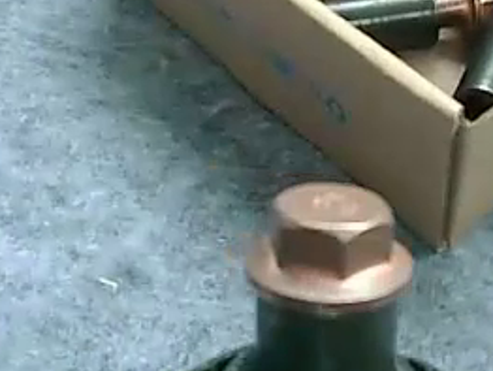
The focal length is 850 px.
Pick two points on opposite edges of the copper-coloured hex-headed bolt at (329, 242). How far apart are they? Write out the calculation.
Actual size ≈ 1.6 cm
Endpoints: (329, 183), (329, 311)
Apparent size = 311 − 183 = 128 px
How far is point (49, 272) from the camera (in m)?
0.22
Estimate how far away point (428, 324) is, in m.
0.21
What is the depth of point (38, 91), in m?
0.26
